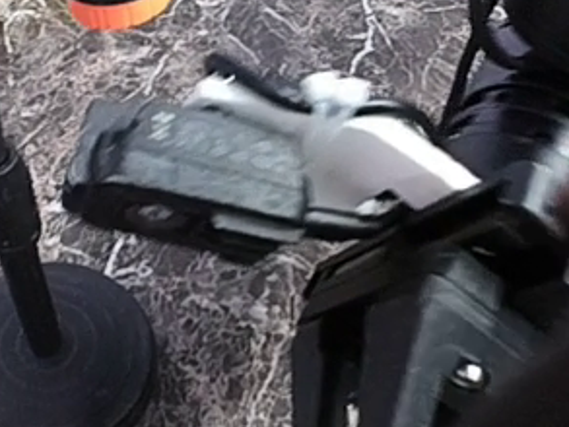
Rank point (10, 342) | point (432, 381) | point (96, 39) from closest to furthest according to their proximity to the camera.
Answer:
1. point (432, 381)
2. point (10, 342)
3. point (96, 39)

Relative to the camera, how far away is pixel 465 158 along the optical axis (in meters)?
0.18

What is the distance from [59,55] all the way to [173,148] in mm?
382

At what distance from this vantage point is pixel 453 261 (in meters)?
0.14

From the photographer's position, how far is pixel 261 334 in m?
0.35

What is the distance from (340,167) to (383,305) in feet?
0.11

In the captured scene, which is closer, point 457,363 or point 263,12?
point 457,363

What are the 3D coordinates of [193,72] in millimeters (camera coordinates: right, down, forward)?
(-67, -103, 479)

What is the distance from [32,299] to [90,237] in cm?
11.2

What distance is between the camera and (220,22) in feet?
1.71

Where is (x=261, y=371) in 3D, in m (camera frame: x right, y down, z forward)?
(-0.013, 0.082, 0.340)

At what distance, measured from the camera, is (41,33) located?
0.48m

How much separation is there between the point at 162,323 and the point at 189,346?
2.0 centimetres

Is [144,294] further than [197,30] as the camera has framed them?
No

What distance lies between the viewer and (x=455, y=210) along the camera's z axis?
149mm

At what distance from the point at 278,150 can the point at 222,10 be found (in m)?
0.42

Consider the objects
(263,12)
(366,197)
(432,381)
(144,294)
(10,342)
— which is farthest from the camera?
(263,12)

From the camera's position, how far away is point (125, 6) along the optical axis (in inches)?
7.19

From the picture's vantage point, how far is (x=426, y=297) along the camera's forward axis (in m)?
0.14

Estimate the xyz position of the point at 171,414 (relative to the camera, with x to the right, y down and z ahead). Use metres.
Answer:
(-0.057, 0.099, 0.318)

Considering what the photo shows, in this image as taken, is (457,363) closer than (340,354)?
Yes

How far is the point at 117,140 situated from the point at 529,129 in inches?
4.35

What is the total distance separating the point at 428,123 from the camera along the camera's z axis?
16.1 centimetres
